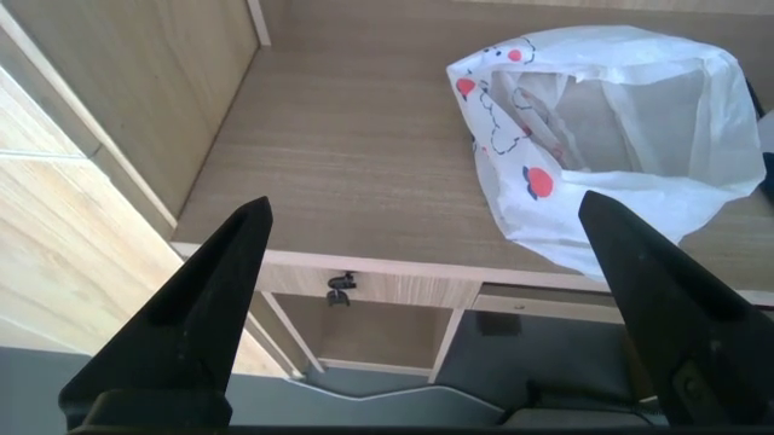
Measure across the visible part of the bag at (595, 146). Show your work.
Real span ≈ 28.4 cm
Endpoints: (479, 180), (752, 102)
Span in the image = √((752 - 479)² + (180 - 102)²) = 284 px
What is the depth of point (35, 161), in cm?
30.2
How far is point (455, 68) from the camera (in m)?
0.419
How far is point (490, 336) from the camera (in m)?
1.044
